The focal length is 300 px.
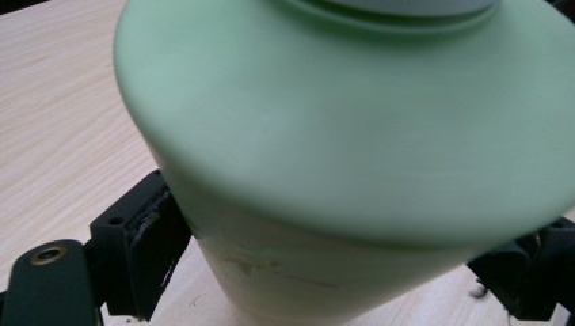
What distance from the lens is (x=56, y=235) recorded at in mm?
207

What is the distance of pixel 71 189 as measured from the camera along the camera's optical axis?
228mm

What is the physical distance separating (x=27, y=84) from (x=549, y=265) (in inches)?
15.73

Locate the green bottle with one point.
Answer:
(353, 156)

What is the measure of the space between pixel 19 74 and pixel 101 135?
0.430 feet

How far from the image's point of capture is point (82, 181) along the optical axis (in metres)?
0.23

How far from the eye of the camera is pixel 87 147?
25.1 cm

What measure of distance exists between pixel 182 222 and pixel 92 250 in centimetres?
2.3

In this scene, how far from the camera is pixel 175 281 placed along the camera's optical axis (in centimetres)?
19.4

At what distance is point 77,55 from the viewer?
31.9 cm

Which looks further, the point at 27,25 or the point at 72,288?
the point at 27,25

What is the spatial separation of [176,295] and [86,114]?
193mm

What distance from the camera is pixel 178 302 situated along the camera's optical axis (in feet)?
0.61

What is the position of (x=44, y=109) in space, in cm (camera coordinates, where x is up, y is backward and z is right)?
(5.0, -27.2, -22.7)

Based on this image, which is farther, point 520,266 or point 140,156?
point 140,156

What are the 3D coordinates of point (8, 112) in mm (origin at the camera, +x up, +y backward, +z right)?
(47, -268, -255)

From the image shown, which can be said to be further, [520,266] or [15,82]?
[15,82]

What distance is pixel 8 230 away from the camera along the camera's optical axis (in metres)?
0.21
